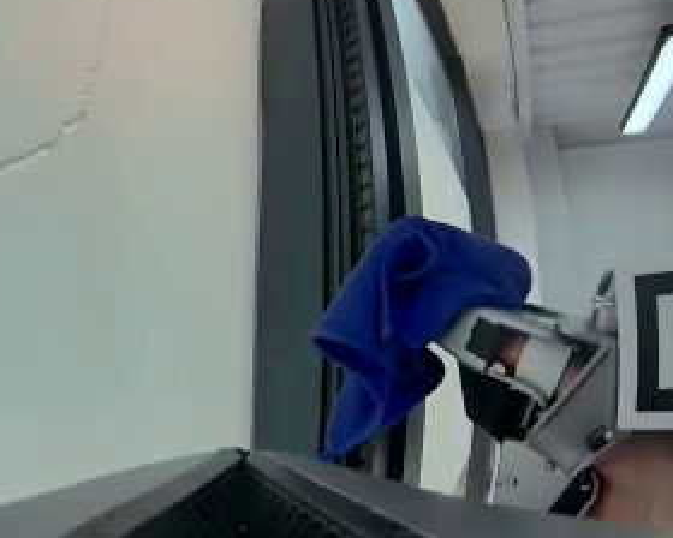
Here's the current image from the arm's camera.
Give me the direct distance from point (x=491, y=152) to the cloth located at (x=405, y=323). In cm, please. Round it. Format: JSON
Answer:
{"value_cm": 291}
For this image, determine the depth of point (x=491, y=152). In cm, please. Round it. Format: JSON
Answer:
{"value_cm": 272}
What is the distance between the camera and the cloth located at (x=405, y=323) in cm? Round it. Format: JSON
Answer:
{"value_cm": 20}
